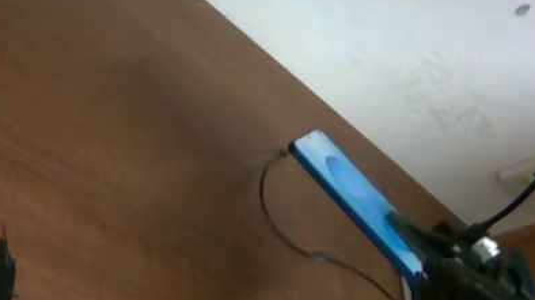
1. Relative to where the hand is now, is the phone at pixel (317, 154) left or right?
right
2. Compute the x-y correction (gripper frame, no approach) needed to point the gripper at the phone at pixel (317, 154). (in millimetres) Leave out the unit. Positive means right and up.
79, -122
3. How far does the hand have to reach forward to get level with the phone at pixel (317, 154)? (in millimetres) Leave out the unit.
265
